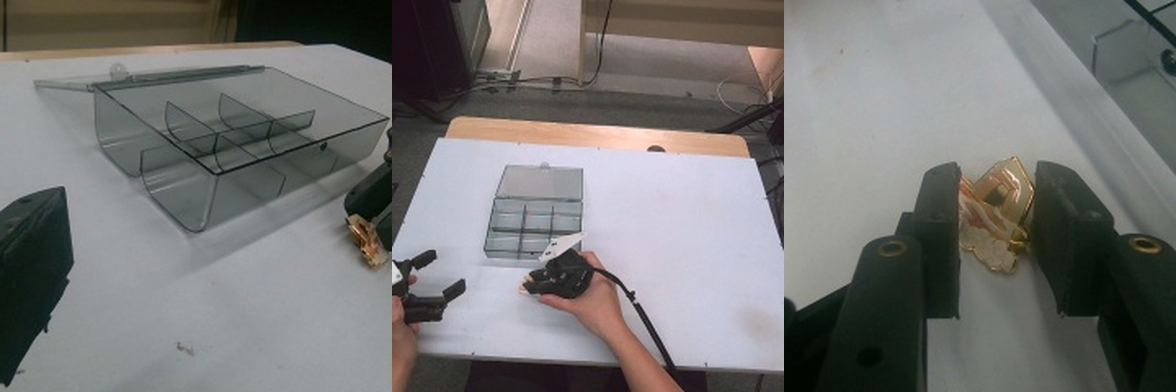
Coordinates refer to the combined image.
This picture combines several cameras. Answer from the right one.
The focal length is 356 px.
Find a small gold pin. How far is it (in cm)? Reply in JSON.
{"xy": [998, 214], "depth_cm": 10.5}
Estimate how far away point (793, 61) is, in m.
0.173
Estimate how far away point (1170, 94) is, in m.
0.085
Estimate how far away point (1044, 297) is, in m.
0.100
